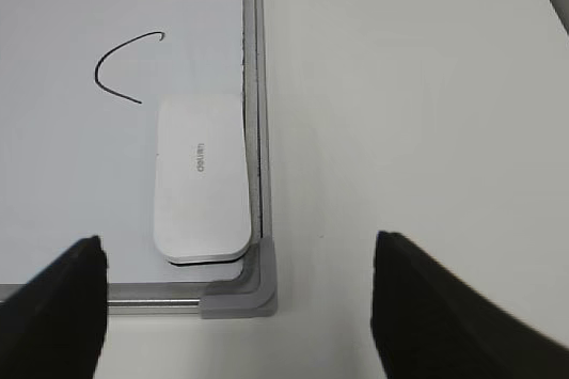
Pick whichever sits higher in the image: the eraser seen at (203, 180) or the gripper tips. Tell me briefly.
In the image, the eraser seen at (203, 180) appears higher than the gripper tips.
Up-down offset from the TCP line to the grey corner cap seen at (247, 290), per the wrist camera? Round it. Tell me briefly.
Move 0.14 m down.
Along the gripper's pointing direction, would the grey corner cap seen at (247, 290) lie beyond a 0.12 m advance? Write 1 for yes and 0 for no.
1
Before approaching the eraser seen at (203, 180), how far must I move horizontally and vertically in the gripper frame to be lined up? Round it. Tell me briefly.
Move 0.02 m left and 0.09 m down.
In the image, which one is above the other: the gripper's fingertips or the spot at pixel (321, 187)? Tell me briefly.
The spot at pixel (321, 187) appears above the gripper's fingertips in the image.
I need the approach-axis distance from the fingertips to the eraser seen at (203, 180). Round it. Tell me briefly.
Around 0.23 m to go.
